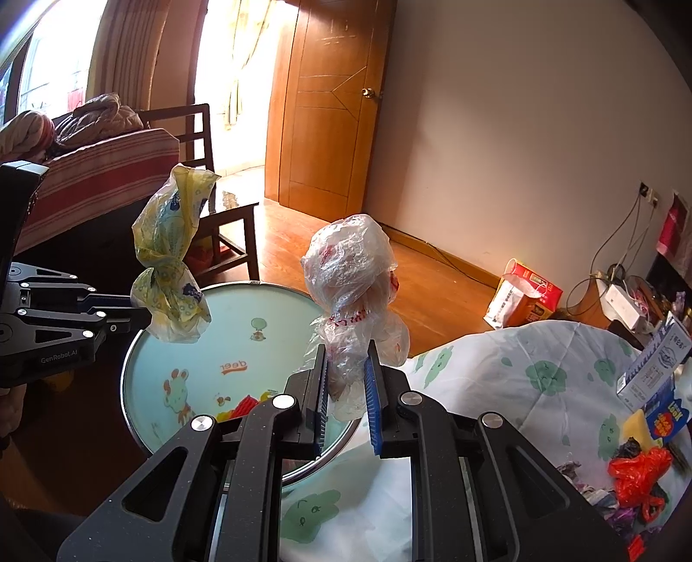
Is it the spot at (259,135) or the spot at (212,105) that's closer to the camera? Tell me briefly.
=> It's the spot at (212,105).
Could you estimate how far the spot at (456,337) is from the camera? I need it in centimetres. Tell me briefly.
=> Looks like 113.8 centimetres.
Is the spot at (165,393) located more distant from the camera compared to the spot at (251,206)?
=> no
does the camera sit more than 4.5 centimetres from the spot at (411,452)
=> yes
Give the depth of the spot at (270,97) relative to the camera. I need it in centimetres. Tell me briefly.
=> 173.8 centimetres.
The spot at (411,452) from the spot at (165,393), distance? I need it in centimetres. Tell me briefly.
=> roughly 27.6 centimetres
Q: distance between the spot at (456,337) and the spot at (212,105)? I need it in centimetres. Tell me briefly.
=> ~348.5 centimetres
